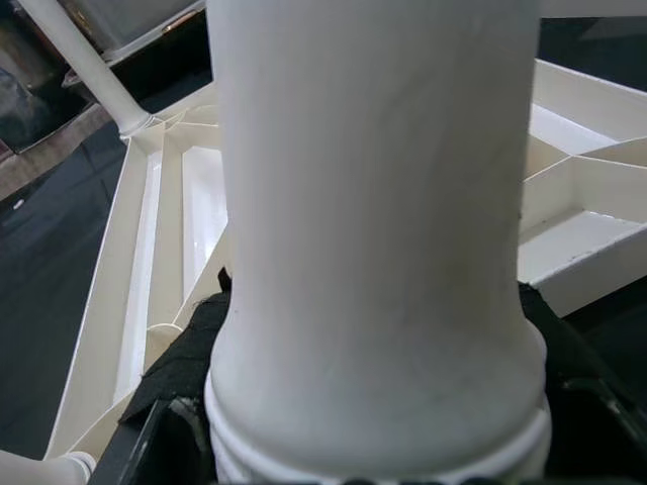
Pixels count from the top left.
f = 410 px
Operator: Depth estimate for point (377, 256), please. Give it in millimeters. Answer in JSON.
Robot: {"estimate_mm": 54}
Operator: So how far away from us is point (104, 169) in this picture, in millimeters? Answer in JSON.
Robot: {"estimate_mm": 582}
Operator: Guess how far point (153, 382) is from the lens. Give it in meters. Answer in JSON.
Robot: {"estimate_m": 0.065}
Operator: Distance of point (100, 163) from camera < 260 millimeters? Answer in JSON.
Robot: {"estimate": false}
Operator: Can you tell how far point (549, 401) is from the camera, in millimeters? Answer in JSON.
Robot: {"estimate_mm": 65}
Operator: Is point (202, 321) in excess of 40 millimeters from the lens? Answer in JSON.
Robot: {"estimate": true}
